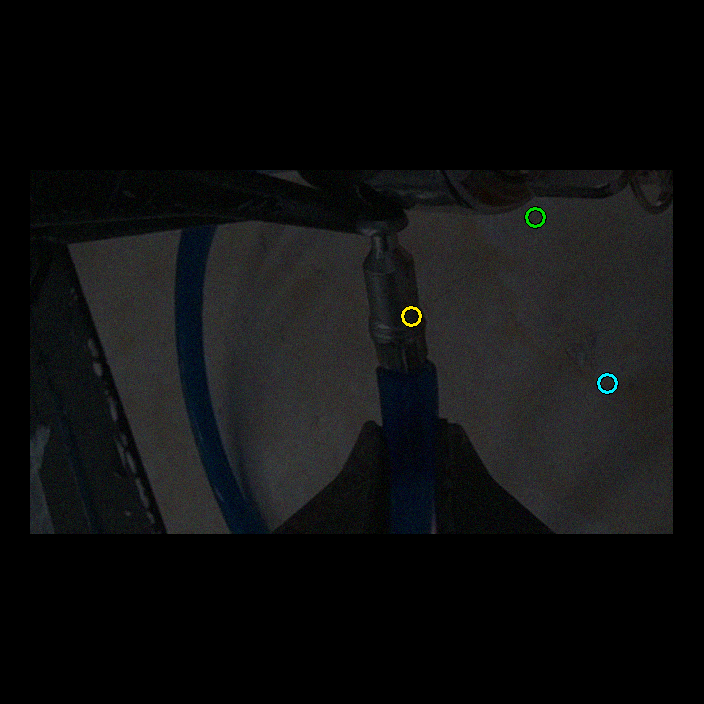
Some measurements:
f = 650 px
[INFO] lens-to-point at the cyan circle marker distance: 19 cm
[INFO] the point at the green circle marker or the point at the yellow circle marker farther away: the point at the green circle marker
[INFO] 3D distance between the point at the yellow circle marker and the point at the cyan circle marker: 9 cm
